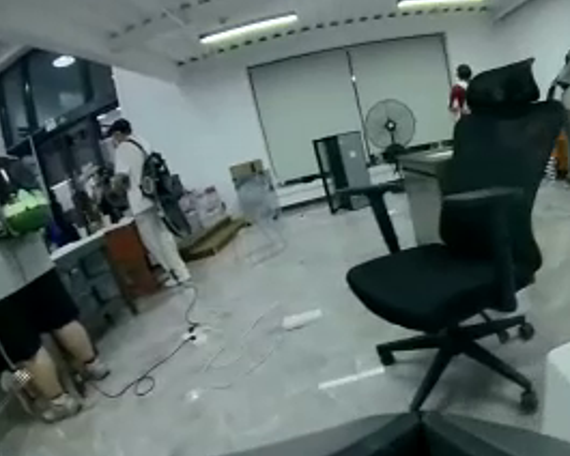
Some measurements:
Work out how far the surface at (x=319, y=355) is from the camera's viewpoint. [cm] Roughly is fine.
150cm
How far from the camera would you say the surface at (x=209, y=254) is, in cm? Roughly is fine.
425cm
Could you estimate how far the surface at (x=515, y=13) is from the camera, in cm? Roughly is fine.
372cm
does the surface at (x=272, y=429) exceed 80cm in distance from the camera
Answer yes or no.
yes
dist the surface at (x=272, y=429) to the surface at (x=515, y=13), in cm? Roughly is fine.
595cm
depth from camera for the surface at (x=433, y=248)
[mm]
1132mm
